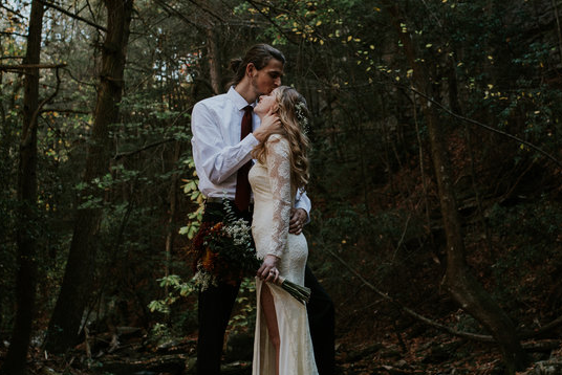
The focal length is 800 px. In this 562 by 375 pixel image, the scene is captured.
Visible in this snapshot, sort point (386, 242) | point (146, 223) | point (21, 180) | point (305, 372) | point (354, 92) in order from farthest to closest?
1. point (146, 223)
2. point (386, 242)
3. point (21, 180)
4. point (354, 92)
5. point (305, 372)

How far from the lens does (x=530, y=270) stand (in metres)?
14.4

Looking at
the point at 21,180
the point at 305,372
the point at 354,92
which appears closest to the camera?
the point at 305,372

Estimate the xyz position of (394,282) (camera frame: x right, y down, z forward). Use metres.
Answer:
(2.17, 1.81, 15.14)

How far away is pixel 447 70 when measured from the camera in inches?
652

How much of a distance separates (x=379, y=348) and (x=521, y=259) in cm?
324

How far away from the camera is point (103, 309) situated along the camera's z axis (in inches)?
768

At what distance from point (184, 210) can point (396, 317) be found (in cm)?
909

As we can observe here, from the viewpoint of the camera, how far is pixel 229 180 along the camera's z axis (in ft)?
16.3

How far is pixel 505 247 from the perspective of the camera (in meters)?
14.7

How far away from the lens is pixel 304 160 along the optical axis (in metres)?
4.76

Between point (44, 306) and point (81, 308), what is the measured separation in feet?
18.7

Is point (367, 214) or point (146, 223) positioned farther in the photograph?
point (146, 223)

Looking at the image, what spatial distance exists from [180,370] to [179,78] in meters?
9.94

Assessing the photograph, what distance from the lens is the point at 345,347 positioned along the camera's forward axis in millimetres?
15621

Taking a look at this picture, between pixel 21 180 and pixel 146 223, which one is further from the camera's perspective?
pixel 146 223

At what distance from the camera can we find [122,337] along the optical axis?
19.3 m

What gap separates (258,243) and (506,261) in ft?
31.9

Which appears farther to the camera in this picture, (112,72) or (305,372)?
(112,72)

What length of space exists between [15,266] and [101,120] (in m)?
2.61

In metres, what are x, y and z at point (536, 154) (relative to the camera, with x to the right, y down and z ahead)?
(5.03, -0.65, 15.43)

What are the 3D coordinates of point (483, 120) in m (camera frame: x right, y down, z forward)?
(4.31, -1.42, 16.75)

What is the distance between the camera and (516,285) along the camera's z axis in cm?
1408
